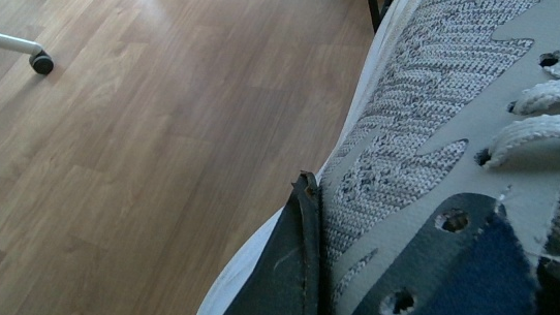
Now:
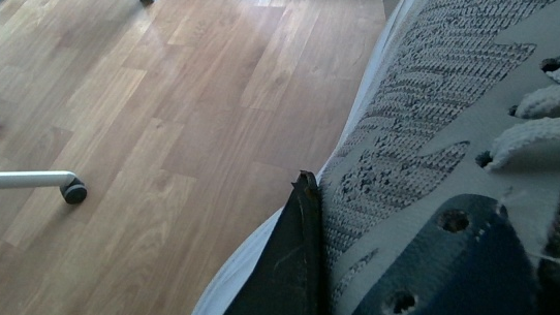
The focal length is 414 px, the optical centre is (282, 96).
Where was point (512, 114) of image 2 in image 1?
on the gripper
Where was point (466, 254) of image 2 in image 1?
on the gripper
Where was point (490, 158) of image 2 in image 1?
on the gripper
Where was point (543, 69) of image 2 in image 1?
on the gripper
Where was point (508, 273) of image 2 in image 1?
on the gripper
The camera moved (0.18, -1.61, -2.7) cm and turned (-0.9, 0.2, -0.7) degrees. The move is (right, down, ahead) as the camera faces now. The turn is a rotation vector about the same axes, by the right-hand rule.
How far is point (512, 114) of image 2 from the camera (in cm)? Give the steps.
Match in image 1: it moves with the camera, so can't triangulate
Depth ≈ 7.8 cm
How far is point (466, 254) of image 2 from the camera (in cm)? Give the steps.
Match in image 1: it moves with the camera, so can't triangulate
Depth ≈ 6.4 cm
